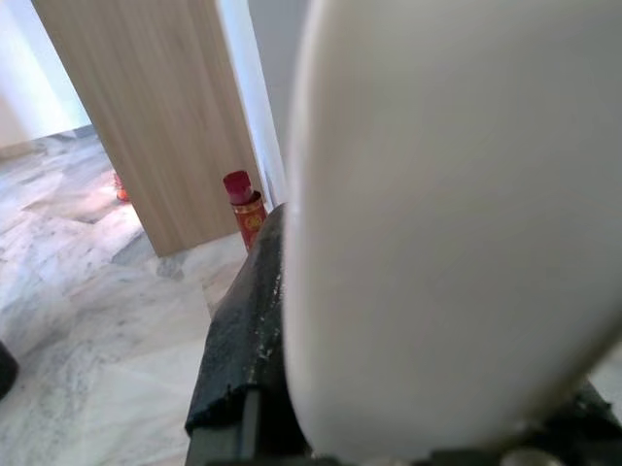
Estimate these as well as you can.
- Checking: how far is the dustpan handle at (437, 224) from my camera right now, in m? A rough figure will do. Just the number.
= 0.06
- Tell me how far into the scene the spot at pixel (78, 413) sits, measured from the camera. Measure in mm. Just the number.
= 985
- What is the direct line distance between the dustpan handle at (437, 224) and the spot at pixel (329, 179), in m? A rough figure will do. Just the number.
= 0.02
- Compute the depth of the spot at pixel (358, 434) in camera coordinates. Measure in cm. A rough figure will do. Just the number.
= 7
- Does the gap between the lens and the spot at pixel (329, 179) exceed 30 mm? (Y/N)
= Y
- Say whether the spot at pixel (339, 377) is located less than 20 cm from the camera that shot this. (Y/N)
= Y
